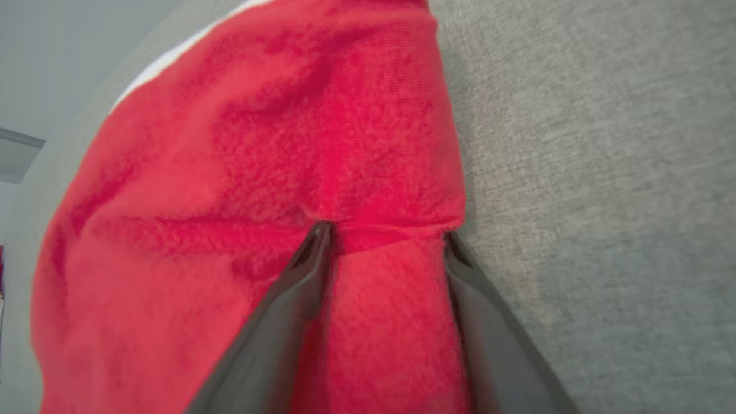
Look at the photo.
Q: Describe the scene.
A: A soft red cloth lies over a grey, woven-looking surface, with a strip of white showing along its upper left edge. Two dark gripper fingers reach in from the bottom of the view to the cloth. A pale grey area is visible in the upper left corner.
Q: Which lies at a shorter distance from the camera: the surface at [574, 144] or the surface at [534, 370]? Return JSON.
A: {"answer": "surface at [534, 370]"}
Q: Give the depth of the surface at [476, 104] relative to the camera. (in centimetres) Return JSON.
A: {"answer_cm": 10}
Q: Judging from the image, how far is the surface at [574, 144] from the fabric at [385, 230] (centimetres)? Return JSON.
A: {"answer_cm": 6}
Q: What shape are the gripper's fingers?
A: They are long and taper to narrow tips.
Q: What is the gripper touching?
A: The gripper's fingers are touching a red cloth.
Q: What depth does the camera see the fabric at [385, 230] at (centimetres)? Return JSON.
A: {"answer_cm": 9}
